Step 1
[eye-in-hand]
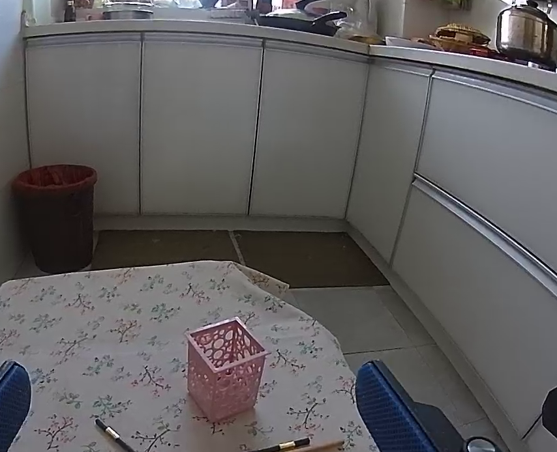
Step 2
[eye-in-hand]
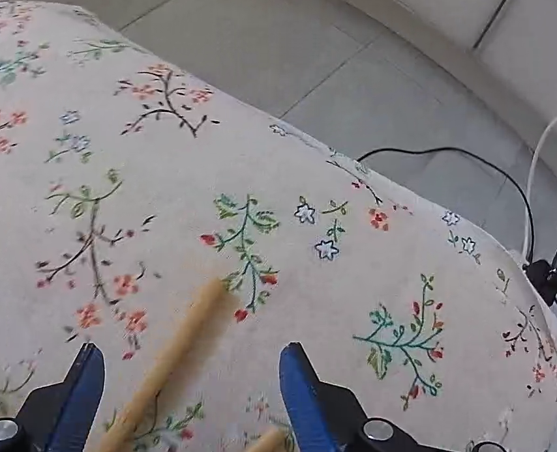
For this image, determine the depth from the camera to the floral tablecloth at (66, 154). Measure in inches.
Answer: 6.8
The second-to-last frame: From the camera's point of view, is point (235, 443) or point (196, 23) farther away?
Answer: point (196, 23)
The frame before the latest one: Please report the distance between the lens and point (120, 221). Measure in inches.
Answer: 55.9
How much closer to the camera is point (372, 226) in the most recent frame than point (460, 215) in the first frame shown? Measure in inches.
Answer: 31.5
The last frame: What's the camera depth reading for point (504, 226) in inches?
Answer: 20.4
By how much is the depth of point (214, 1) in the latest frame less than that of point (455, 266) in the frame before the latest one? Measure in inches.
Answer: 15.7
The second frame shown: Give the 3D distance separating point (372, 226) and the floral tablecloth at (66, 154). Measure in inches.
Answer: 5.9
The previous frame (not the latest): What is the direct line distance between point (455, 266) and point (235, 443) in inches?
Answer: 30.9
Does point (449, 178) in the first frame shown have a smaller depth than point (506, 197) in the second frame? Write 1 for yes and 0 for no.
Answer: 0
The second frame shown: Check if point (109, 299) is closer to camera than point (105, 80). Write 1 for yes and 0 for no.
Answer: 1
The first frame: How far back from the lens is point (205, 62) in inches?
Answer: 49.2
